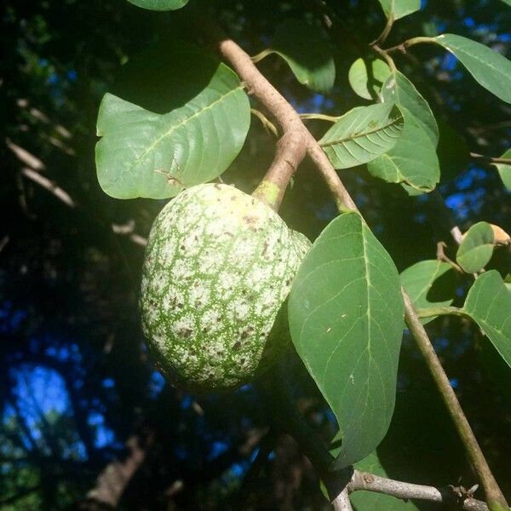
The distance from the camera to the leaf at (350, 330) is 0.311 metres.
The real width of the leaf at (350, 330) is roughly 0.041 metres.
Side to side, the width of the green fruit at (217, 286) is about 0.058 metres.
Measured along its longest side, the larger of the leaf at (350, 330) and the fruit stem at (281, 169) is the leaf.
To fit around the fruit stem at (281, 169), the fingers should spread 0.010 metres.
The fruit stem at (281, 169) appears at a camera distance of 0.357 metres.
